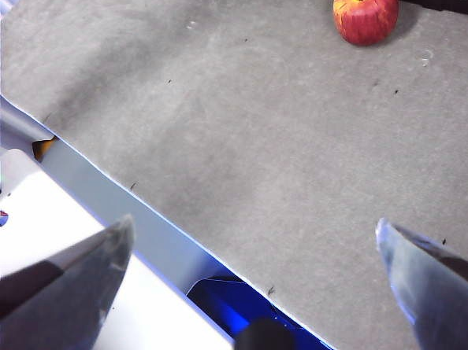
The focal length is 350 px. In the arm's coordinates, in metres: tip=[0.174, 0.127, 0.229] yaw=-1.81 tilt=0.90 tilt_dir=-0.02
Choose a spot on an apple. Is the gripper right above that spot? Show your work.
Apple: at (365, 4)
Going straight down, the gripper lands at: (320, 302)
Offset right in the picture ≈ 0.075 m
Offset up in the picture ≈ 0.278 m
Picture right, in the arm's axes = (cos(yaw), sin(yaw)) = (cos(-1.81), sin(-1.81)) = (-0.237, -0.972)
Picture up, in the arm's axes = (-sin(yaw), cos(yaw)) = (0.972, -0.237)
Move = offset right × picture right + offset up × picture up = 0.075 × (-0.237, -0.972) + 0.278 × (0.972, -0.237) = (0.252, -0.139) m
Target = tip + move = (0.174, 0.127) + (0.252, -0.139) = (0.426, -0.012) m
Length of the move = √(0.252² + (-0.139)²) = 0.288 m
Lined up (within 0.02 m)? 0.288 ≥ 0.02, so no
